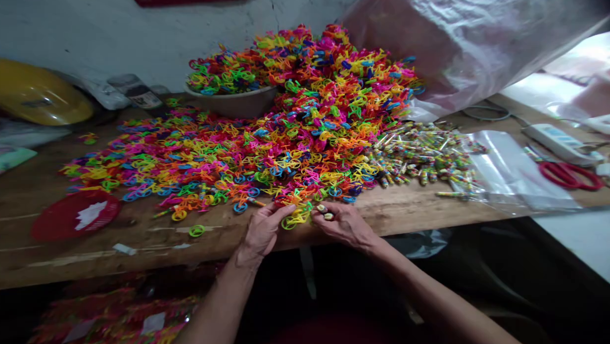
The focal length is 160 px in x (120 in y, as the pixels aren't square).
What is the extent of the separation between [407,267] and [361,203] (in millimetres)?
172

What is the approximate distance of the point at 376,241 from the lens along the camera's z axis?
0.777 feet

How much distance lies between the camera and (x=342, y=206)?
0.264 metres

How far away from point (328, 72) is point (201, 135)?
45.7 cm

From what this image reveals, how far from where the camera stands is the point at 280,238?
12.82 inches

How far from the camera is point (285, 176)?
0.386 meters

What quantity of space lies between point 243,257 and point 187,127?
22.77 inches

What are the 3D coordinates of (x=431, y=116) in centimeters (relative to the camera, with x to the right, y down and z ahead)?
(35.4, -20.7, 43.4)

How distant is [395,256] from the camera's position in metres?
0.224

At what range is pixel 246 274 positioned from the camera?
223 mm

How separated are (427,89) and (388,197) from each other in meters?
0.408

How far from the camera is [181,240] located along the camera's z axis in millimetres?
339

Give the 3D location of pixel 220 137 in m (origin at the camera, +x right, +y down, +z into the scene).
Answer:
(-0.263, -0.145, 0.486)

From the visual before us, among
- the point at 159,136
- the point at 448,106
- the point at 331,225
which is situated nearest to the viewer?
the point at 331,225

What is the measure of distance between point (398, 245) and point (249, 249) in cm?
63.5

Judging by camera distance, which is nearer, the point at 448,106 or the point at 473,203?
the point at 473,203

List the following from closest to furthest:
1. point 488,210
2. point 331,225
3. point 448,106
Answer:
point 331,225, point 488,210, point 448,106

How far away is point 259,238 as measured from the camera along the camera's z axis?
0.230 metres

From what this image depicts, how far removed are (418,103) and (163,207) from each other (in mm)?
762

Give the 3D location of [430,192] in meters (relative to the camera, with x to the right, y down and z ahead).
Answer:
(0.301, 0.066, 0.374)

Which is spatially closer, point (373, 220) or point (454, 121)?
point (373, 220)

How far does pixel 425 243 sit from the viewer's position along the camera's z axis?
565mm

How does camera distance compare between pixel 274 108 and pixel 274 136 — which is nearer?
pixel 274 136
